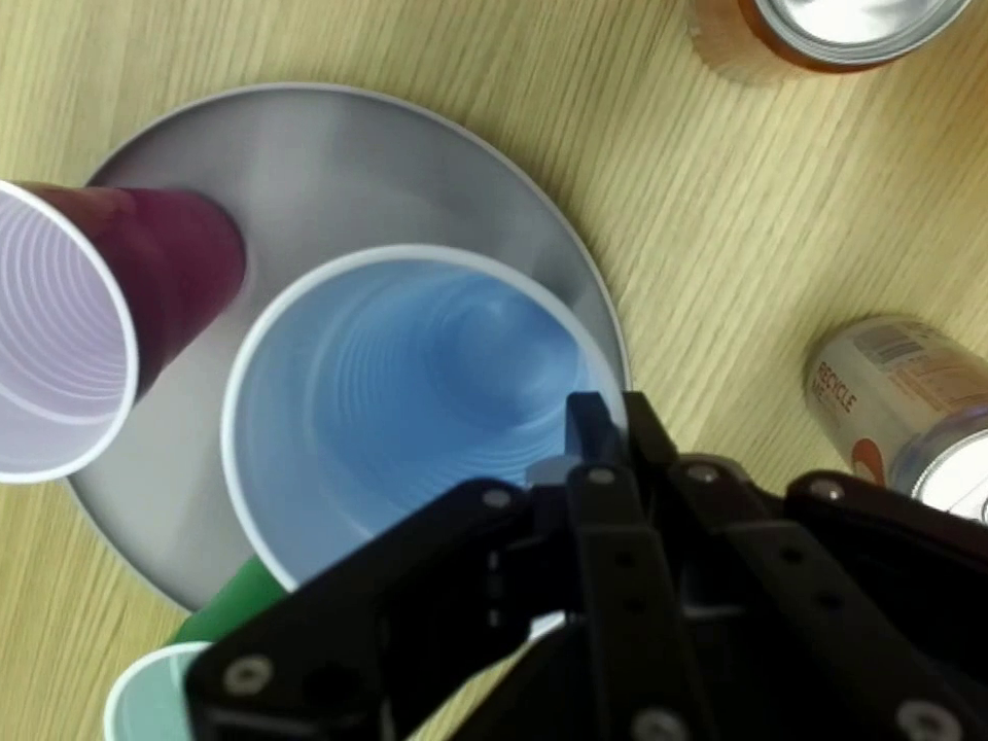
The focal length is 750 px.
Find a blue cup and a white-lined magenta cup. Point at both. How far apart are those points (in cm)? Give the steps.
Blue cup: pixel (418, 356), depth ≈ 25.9 cm
White-lined magenta cup: pixel (25, 294), depth ≈ 27.1 cm
Difference across the image ≈ 14.4 cm
Depth difference = 27.1 - 25.9 = 1.2 cm
Straight-line distance = √(difference across the image² + depth difference²) = √(14.4² + 1.2²) = 14.4 cm
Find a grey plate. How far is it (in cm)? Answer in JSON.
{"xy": [340, 171], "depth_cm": 30.5}
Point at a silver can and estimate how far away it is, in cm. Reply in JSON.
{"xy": [934, 423], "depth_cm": 22.1}
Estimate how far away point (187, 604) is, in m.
0.380
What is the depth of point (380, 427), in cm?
23.2
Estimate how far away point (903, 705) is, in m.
0.073
